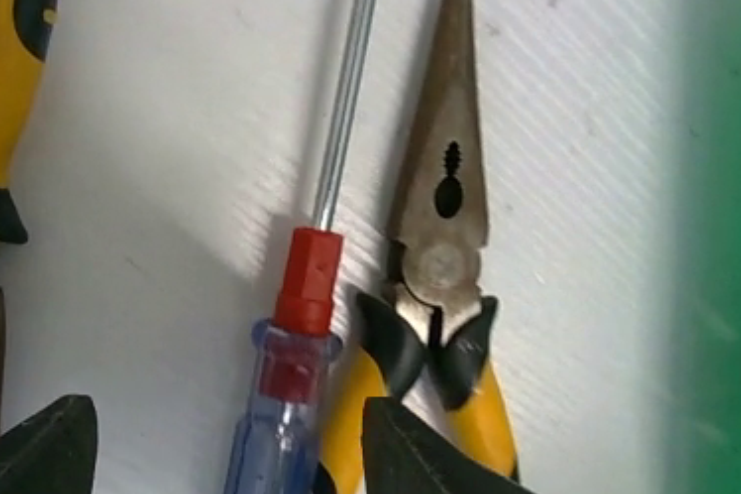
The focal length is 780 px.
the blue-handled screwdriver near 282,437 horizontal offset from tool tip (cm; positive means left): -1.2
the blue-handled screwdriver near 282,437 along-axis offset from the fingertips (cm): 1.0
